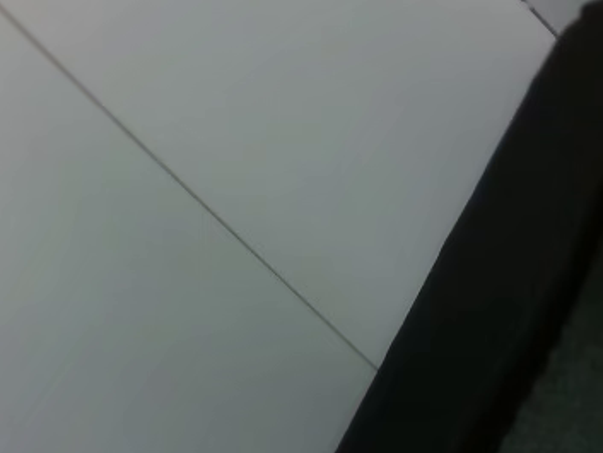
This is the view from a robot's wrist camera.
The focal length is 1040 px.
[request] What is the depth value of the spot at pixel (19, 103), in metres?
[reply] 0.491 metres
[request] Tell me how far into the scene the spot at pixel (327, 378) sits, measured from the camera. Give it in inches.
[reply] 20.3 inches
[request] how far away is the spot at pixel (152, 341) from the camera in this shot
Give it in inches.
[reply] 18.7 inches
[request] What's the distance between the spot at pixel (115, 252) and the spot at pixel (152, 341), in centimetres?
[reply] 4.6 centimetres
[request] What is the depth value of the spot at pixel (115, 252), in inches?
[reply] 19.1 inches
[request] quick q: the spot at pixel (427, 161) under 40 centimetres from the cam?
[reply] no
